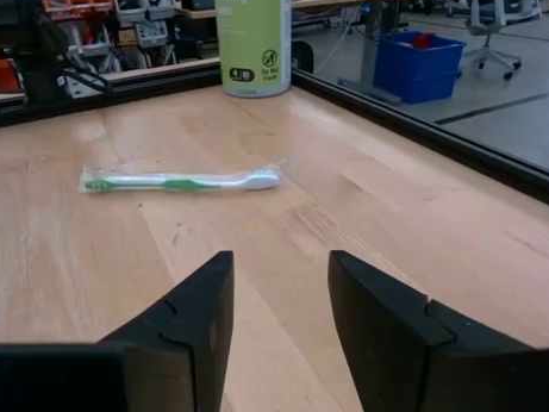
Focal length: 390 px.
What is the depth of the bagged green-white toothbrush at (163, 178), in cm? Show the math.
Actual span ≈ 19.9 cm
Edge pixels: (81, 180), (280, 177)
Span in the image = √((280 - 81)² + (180 - 177)²) = 199 px
Distance = focal length · actual span / span in the image = 390 · 19.9 / 199 = 39.0 cm
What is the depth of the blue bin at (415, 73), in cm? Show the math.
Actual span ≈ 54.9 cm
Edge pixels: (377, 59), (456, 77)
Span in the image = √((456 - 377)² + (77 - 59)²) = 81 px
Distance = focal length · actual span / span in the image = 390 · 54.9 / 81 = 264.3 cm
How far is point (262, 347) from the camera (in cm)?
21.8
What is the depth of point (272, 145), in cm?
43.4
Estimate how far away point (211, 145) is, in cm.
44.2
